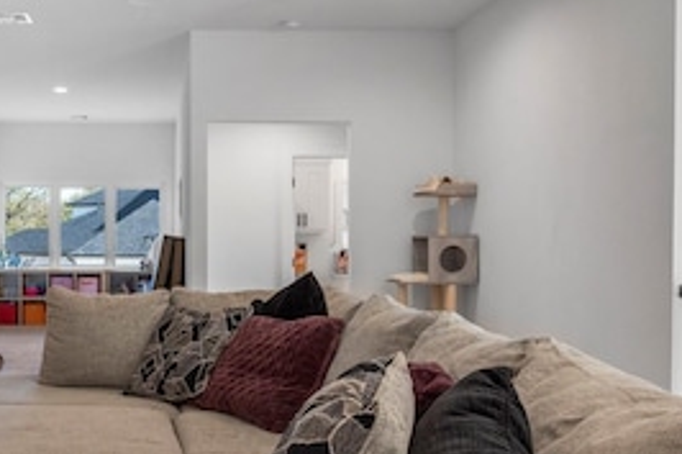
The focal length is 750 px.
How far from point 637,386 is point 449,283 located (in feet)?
12.9

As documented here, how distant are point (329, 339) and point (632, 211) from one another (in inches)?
71.3

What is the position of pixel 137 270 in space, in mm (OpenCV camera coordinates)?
(-2584, 552, 9208)

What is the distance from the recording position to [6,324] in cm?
882

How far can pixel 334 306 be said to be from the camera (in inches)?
124

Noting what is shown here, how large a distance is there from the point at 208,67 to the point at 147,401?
3061mm

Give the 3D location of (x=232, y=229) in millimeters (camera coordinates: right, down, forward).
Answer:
(-1022, 24, 6850)

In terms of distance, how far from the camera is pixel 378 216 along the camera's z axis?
18.7 ft

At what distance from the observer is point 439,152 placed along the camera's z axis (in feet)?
19.1

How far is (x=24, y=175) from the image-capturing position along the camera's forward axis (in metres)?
9.10

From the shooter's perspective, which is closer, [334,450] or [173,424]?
[334,450]

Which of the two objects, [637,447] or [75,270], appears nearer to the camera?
[637,447]

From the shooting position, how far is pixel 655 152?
3.73 metres

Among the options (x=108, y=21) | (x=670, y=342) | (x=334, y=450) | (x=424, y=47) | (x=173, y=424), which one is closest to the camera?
(x=334, y=450)

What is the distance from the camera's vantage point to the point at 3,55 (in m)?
5.61

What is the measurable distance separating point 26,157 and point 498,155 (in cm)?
635

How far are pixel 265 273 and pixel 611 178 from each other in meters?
3.53

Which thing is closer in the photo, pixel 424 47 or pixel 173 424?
pixel 173 424

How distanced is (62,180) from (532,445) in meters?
8.79

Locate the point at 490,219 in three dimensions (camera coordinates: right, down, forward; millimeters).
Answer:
(902, -46, 5314)

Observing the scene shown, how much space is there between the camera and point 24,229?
921cm

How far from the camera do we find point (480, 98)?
5.41 m

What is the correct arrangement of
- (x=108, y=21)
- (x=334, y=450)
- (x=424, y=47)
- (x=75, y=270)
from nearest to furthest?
(x=334, y=450)
(x=108, y=21)
(x=424, y=47)
(x=75, y=270)
